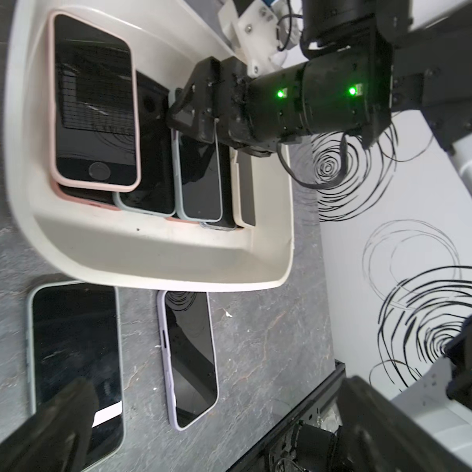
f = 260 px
the pink-cased phone at (94, 103) target offset from the jaw tips: left 11.1 centimeters; up 8.3 centimeters; forward 20.8 centimeters
